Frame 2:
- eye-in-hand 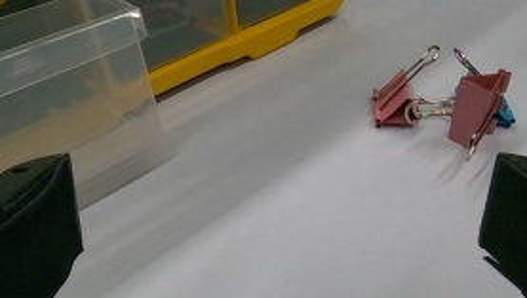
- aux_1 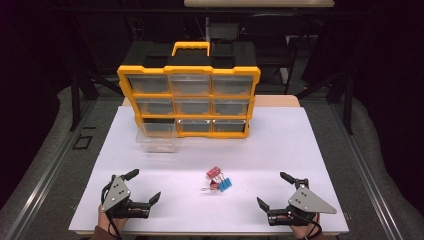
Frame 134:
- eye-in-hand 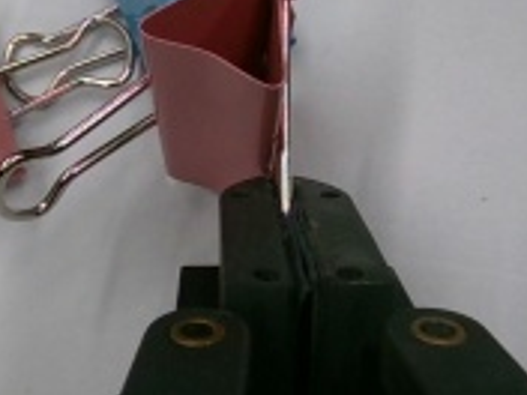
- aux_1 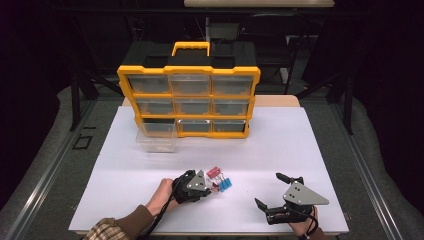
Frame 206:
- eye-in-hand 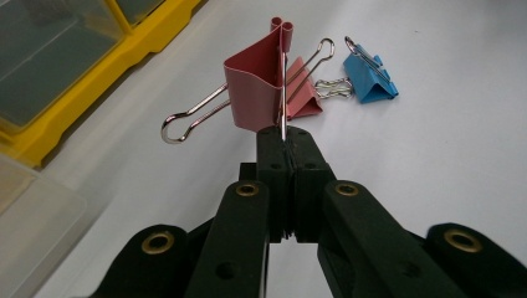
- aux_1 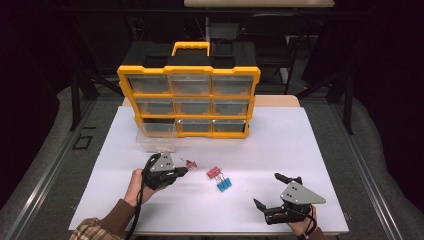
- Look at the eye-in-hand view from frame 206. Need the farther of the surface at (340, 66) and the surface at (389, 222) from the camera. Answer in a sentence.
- My answer is the surface at (340, 66).
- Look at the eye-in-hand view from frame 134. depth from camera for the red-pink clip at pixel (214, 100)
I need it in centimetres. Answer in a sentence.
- It's roughly 9.0 centimetres from the lens.
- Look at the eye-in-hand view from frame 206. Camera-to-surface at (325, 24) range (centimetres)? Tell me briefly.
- Estimated at 25.2 centimetres.
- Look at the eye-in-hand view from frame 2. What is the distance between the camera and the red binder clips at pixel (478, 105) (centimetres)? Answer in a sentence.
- It's 23.6 centimetres away.
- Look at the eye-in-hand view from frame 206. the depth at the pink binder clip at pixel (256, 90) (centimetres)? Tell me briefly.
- 10.1 centimetres from the camera.
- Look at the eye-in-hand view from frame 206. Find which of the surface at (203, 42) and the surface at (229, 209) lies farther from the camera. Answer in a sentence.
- The surface at (203, 42) lies farther out.
